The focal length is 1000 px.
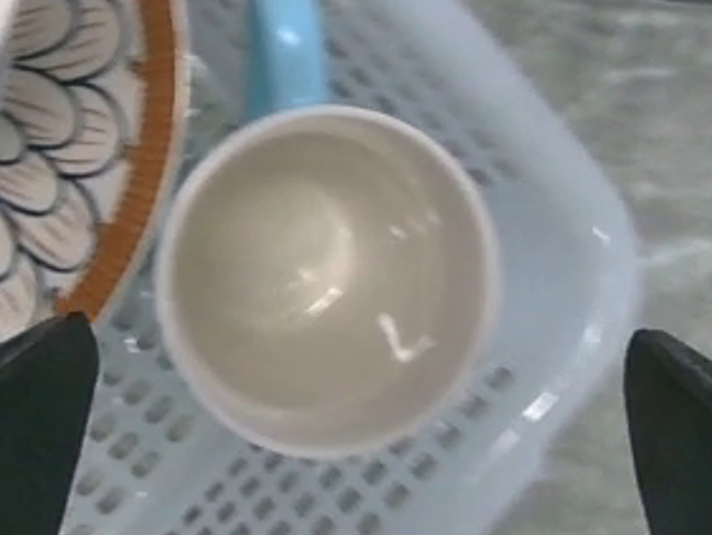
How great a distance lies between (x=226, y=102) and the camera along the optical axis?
0.326 metres

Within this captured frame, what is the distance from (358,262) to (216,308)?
41 millimetres

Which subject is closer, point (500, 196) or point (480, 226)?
point (480, 226)

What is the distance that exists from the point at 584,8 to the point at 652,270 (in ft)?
0.334

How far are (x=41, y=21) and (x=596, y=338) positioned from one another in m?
0.168

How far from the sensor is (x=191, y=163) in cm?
32.4

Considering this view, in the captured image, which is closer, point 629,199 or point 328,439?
point 328,439

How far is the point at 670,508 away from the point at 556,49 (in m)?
0.261

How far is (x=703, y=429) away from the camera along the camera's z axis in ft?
0.361

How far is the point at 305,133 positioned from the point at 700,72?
0.202 meters

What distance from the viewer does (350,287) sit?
0.887 ft

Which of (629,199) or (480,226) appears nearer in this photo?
(480,226)

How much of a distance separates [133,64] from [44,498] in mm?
148

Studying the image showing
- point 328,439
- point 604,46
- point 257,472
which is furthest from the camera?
point 604,46

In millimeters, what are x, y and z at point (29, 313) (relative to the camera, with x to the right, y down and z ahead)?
(-83, 11, 256)

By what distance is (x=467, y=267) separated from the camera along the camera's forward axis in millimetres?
248

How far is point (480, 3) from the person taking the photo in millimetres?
349

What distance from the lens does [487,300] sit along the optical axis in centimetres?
24.2

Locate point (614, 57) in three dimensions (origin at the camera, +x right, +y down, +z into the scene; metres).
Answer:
(0.097, -0.079, 0.363)

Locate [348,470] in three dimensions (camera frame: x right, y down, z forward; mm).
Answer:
(-2, 57, 283)

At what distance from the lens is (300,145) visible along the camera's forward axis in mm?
243

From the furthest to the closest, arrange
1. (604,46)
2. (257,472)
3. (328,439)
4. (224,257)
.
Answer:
(604,46) → (257,472) → (224,257) → (328,439)

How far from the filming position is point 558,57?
35.8 cm
